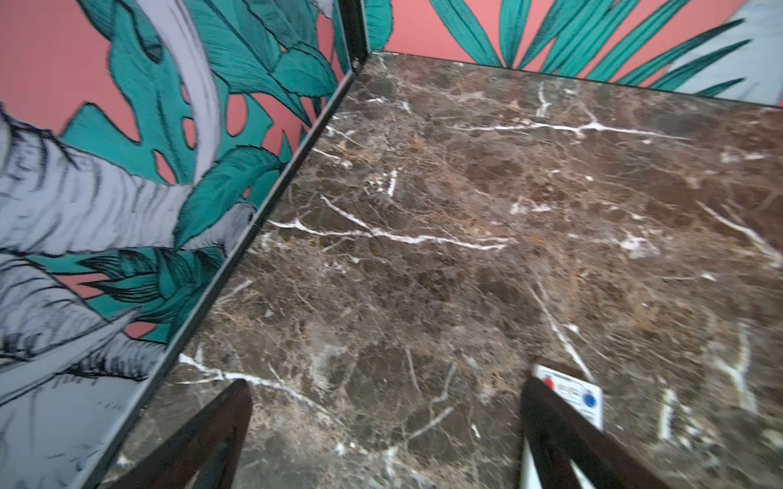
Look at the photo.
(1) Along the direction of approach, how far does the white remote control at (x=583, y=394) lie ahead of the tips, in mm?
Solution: 81 mm
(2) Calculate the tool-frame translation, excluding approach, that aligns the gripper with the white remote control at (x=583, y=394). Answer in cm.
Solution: Right by 16.3 cm, down by 11.9 cm
